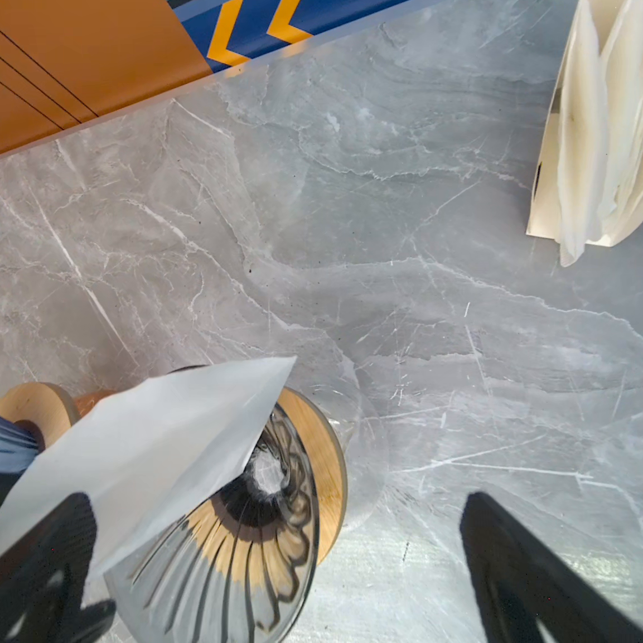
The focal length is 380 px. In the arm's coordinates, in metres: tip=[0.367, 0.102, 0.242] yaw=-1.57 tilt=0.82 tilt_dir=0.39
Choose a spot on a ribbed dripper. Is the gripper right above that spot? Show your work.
Ribbed dripper: at (252, 530)
Where the gripper would land: (389, 443)
Offset right in the picture ≈ -0.060 m
Offset up in the picture ≈ -0.034 m
Picture right, in the arm's axes = (cos(yaw), sin(yaw)) = (cos(-1.57), sin(-1.57)) = (0.001, -1.000)
Picture up, in the arm's axes = (-sin(yaw), cos(yaw)) = (1.000, 0.001)
Move = offset right × picture right + offset up × picture up = -0.060 × (0.001, -1.000) + (-0.034) × (1.000, 0.001) = (-0.034, 0.060) m
Goal = tip + move = (0.367, 0.102) + (-0.034, 0.060) = (0.333, 0.162) m
Distance to move = √((-0.034)² + 0.060²) = 0.069 m
Lined up (within 0.02 m)? 0.069 ≥ 0.02, so no
